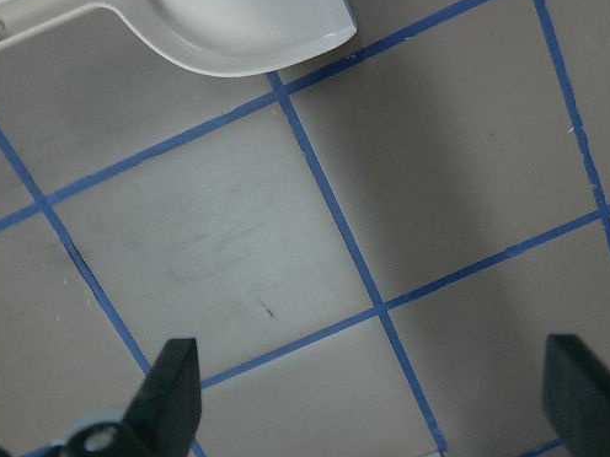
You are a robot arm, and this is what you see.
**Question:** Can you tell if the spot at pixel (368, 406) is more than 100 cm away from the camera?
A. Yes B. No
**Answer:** B

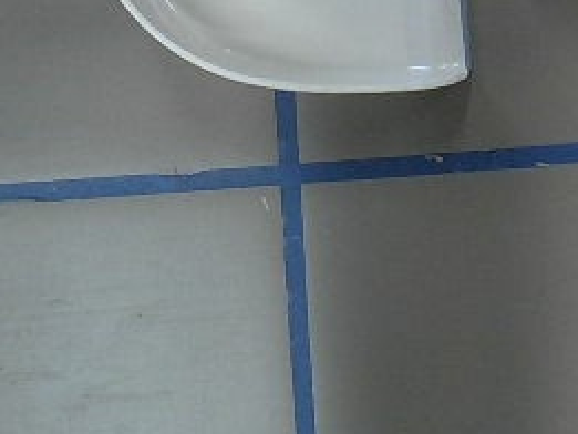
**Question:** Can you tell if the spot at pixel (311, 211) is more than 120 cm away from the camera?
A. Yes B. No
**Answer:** B

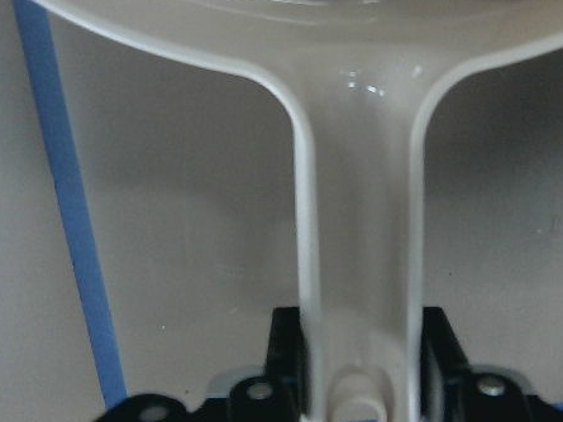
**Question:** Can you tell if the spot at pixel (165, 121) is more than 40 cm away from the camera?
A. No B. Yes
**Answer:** A

